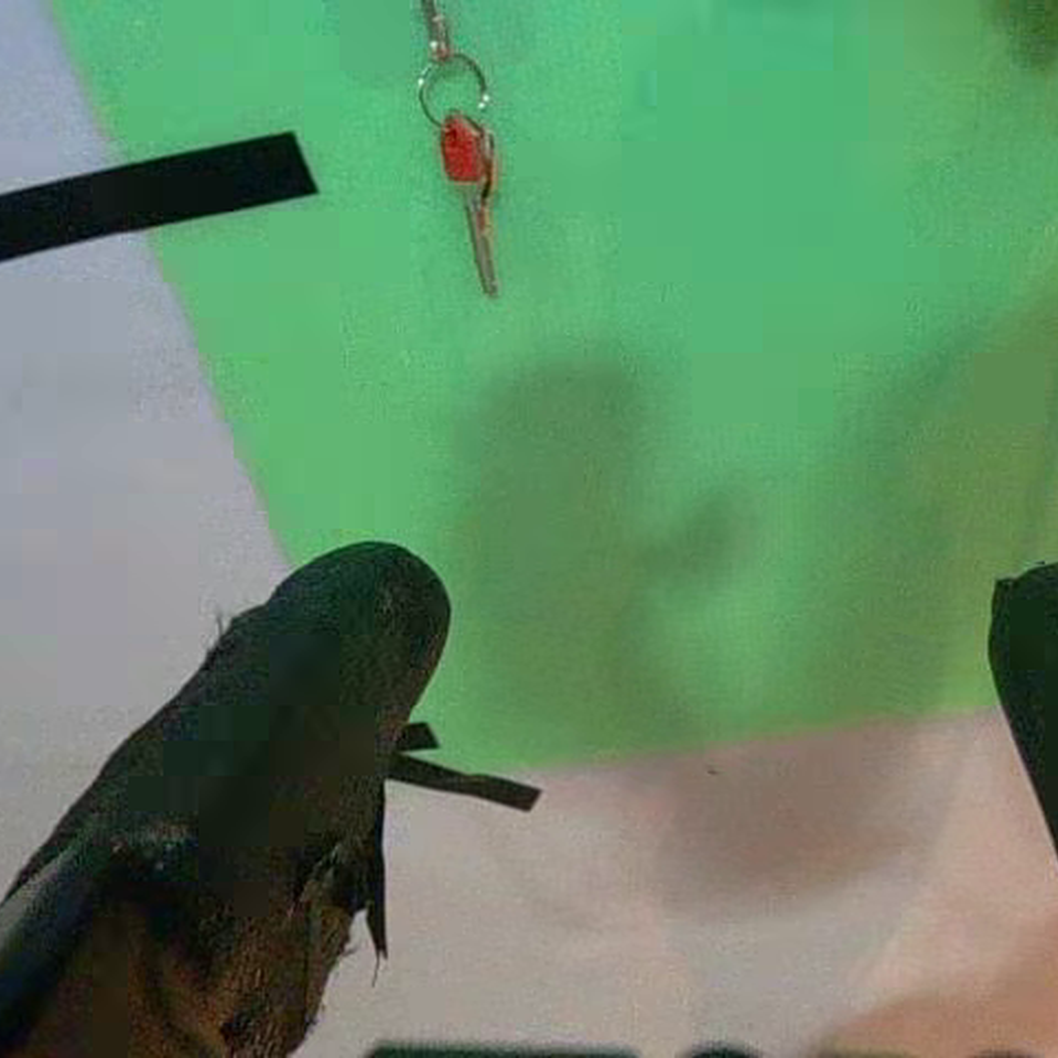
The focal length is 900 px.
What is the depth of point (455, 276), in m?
0.28
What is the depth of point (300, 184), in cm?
26.3
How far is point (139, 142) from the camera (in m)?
0.26
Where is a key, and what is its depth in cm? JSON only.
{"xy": [468, 144], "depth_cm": 25.5}
